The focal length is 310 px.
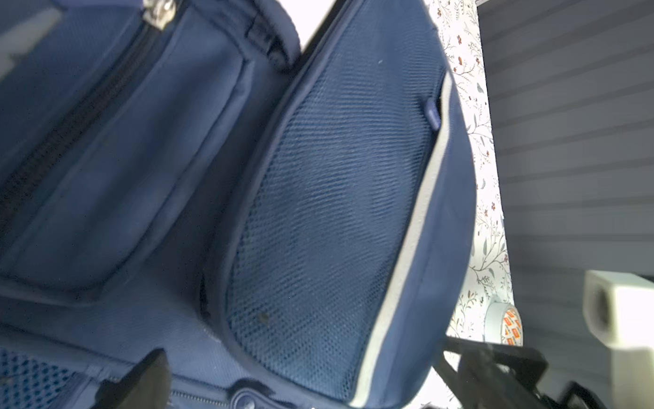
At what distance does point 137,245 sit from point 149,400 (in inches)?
2.09

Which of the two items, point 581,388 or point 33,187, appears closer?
point 33,187

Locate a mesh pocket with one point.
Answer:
(329, 204)

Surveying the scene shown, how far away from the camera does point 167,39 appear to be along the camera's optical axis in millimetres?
119

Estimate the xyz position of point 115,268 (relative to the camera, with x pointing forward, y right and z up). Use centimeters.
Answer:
(11.3, -7.8, -2.2)

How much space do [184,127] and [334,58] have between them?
7.9cm

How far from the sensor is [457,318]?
47.3 centimetres

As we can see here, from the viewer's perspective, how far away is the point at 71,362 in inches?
4.28

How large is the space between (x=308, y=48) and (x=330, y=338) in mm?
130

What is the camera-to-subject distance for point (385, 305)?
17.0cm

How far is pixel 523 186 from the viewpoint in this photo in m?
0.660

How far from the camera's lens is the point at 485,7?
2.290 feet

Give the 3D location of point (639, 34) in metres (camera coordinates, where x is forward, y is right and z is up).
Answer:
(0.525, 0.508, 0.261)

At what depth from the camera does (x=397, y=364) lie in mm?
177

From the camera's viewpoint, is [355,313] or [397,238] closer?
[355,313]

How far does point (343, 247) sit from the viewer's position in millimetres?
154

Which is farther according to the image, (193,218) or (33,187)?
(193,218)

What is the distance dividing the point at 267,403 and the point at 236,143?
0.110 metres
